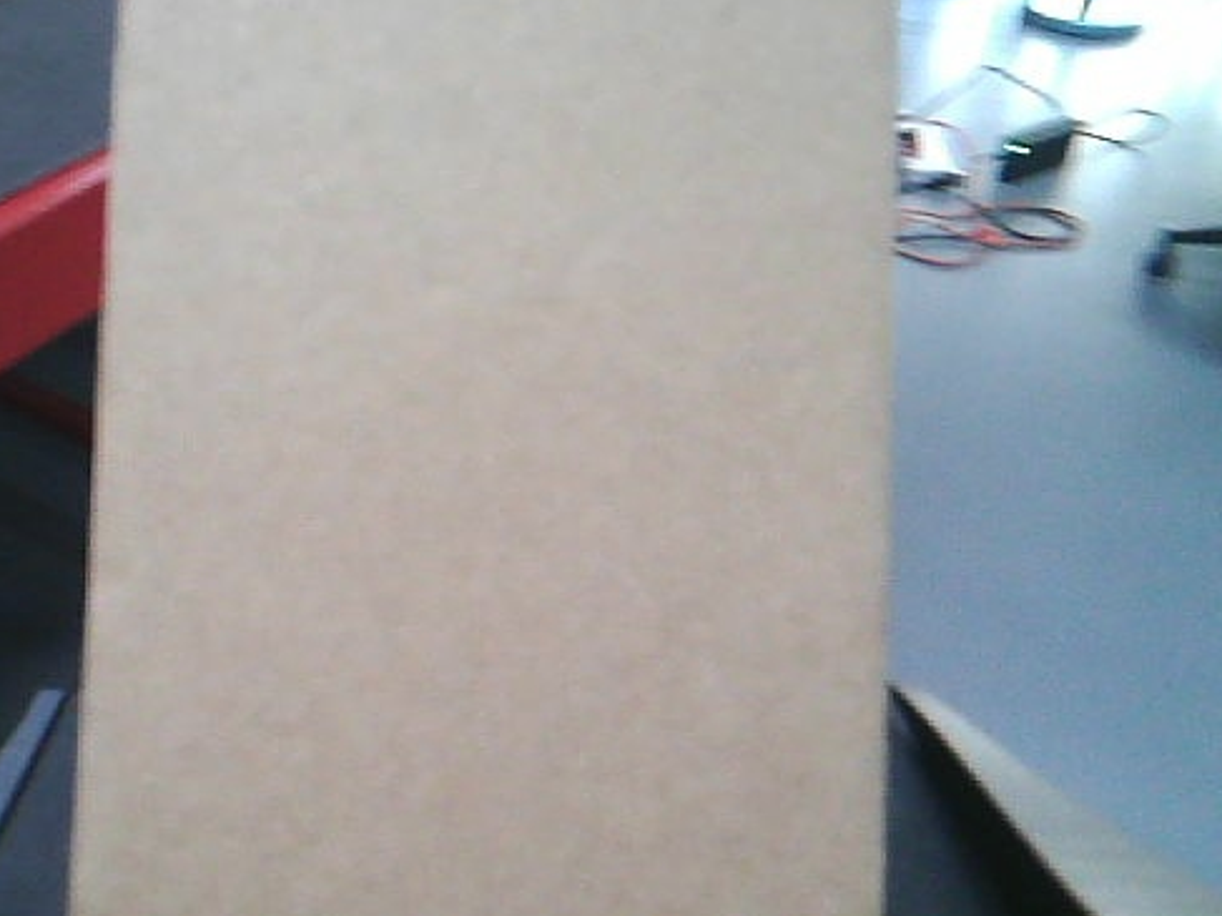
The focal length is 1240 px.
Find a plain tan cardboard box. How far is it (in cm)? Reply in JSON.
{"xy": [485, 771], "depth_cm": 7.8}
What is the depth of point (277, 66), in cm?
8.2
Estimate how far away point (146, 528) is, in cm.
8.0
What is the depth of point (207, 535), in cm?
8.0
